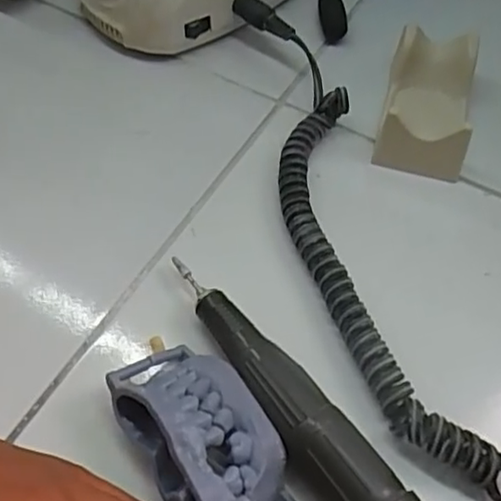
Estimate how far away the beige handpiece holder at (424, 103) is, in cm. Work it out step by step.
Edges: (471, 33), (441, 180)
Physical size ≈ 8.6 cm
Apparent size = √((471 − 441)² + (180 − 33)²) = 150 px
Focal length ≈ 610 px
Distance from the camera = focal length × physical size ÷ apparent size = 610 × 8.6 ÷ 150 = 35.0 cm
